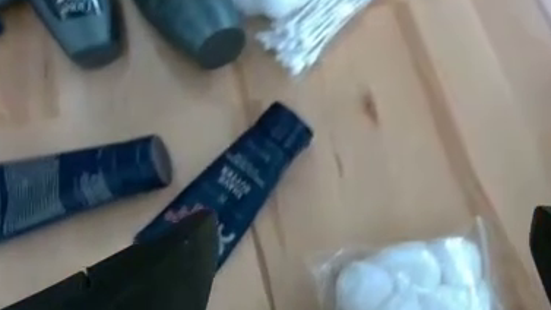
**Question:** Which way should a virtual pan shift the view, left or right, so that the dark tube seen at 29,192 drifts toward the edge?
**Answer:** right

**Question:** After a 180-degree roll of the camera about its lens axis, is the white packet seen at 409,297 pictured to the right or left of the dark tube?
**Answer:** left

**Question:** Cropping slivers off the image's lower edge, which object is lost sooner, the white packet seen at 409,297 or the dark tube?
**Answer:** the white packet

